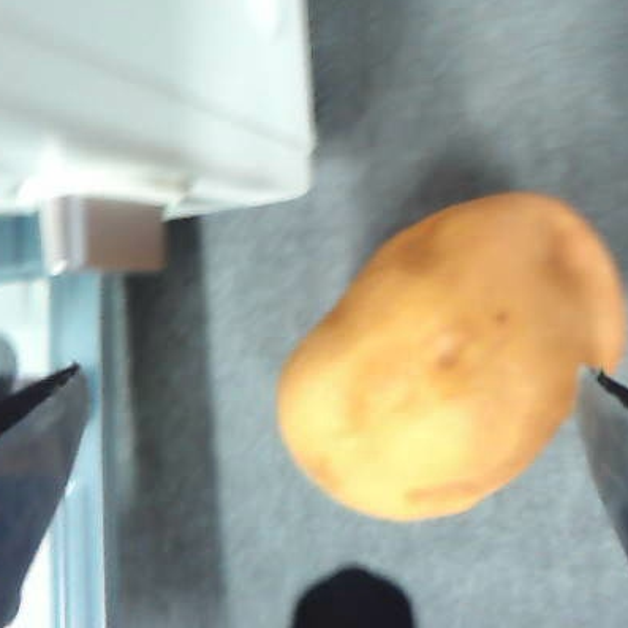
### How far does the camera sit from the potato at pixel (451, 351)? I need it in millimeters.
~156mm

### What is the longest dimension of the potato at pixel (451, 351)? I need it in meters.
~0.090m

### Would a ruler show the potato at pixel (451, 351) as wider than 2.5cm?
yep

